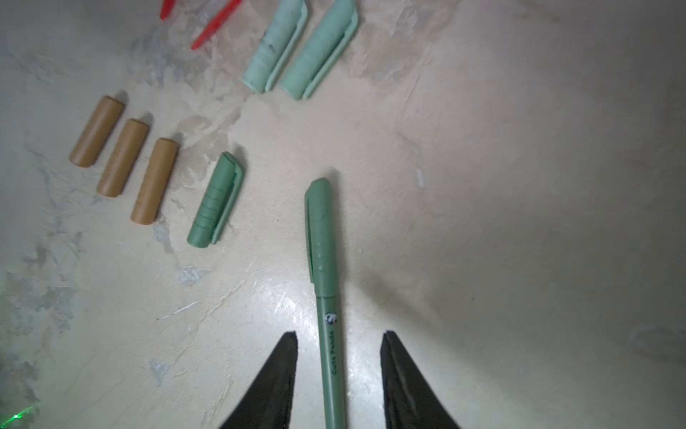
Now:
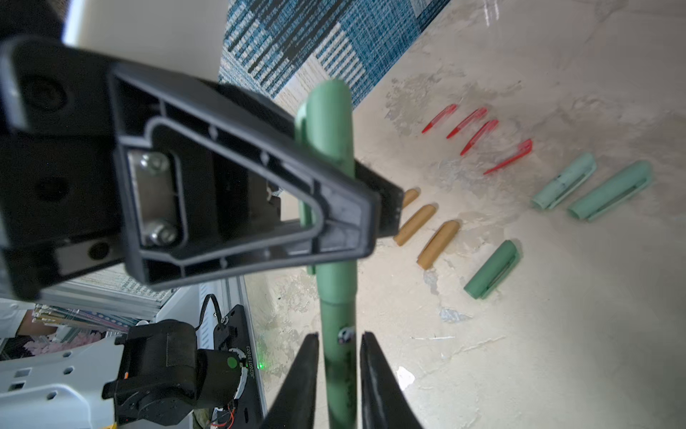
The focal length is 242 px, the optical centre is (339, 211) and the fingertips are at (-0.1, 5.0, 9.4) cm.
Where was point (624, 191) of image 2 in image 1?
[333, 44]
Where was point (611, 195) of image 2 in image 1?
[319, 54]
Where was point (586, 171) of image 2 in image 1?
[296, 19]
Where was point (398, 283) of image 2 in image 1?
[128, 252]
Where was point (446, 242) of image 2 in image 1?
[165, 174]
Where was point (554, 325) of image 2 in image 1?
[284, 250]
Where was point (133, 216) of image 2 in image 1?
out of view
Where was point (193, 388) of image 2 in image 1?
out of view
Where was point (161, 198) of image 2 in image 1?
out of view
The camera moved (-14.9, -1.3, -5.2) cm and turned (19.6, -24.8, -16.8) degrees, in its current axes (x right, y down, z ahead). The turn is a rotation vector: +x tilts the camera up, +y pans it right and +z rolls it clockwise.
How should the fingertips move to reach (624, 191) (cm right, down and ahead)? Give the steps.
In image 1: (333, 44)
Lens distortion: small
Corrected for the turn = (333, 44) rotated by (-19.6, 24.8, 16.8) degrees = (472, 154)
Parallax in x = 472 − 624 = -152 px
Pixels from centre = 472 − 339 = 133 px
Depth = (focal length × move right − pixels from centre × move ahead) ÷ parallax = (242 × (-14.9) − 133 × (-5.2)) ÷ (-152) = (-3605.8 − (-691.6)) ÷ (-152) = -2914.2 ÷ (-152) = 19.2 cm
Right of the camera = (x − centre x) × depth ÷ focal length = (624 − 339) × 19.2 ÷ 242 = 22.6 cm
Down from the camera = (y − centre y) × depth ÷ focal length = (191 − 211) × 19.2 ÷ 242 = -1.6 cm
From the fingertips = (right, down, depth) − fingertips = (22.6, -1.6, 19.2) − (-0.1, 5.0, 9.4) = (22.7, -6.6, 9.8) cm
Would the fingertips close on that exact spot? no
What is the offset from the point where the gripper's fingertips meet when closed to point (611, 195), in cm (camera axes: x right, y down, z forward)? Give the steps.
In image 1: (319, 54)
Lens distortion: small
Corrected for the turn = (319, 54) rotated by (-19.6, 24.8, 16.8) degrees = (456, 161)
Parallax in x = 456 − 611 = -155 px
Pixels from centre = 456 − 339 = 117 px
Depth = (focal length × move right − pixels from centre × move ahead) ÷ parallax = (242 × (-14.9) − 117 × (-5.2)) ÷ (-155) = (-3605.8 − (-608.4)) ÷ (-155) = -2997.4 ÷ (-155) = 19.3 cm
Right of the camera = (x − centre x) × depth ÷ focal length = (611 − 339) × 19.3 ÷ 242 = 21.7 cm
Down from the camera = (y − centre y) × depth ÷ focal length = (195 − 211) × 19.3 ÷ 242 = -1.3 cm
From the fingertips = (right, down, depth) − fingertips = (21.7, -1.3, 19.3) − (-0.1, 5.0, 9.4) = (21.8, -6.3, 9.9) cm
Would the fingertips close on that exact spot? no
